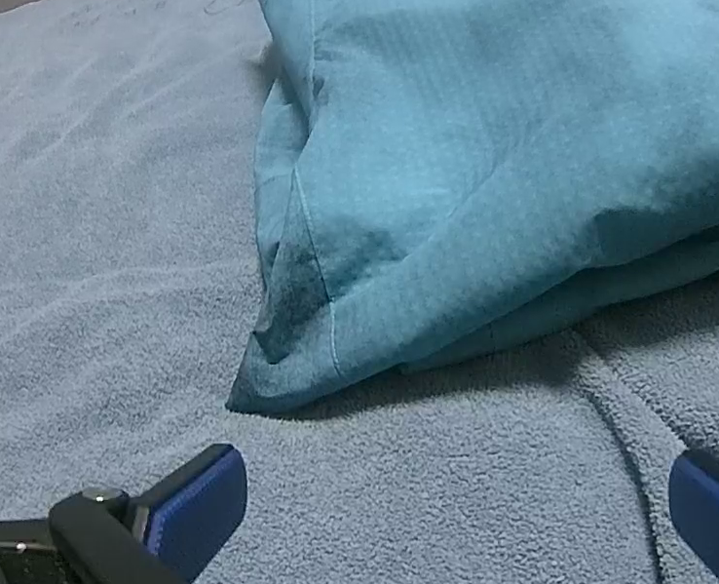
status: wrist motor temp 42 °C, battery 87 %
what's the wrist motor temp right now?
The wrist motor is at 42 °C.

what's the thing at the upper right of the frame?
Folded teal fabric item

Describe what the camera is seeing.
A teal fabric item with visible seams lies on a fuzzy grey-blue blanket, with two blue-padded gripper fingers at the bottom of the frame.

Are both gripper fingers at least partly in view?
Yes, both are partly in view.

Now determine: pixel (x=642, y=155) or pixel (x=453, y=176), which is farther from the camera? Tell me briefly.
It's pixel (x=453, y=176).

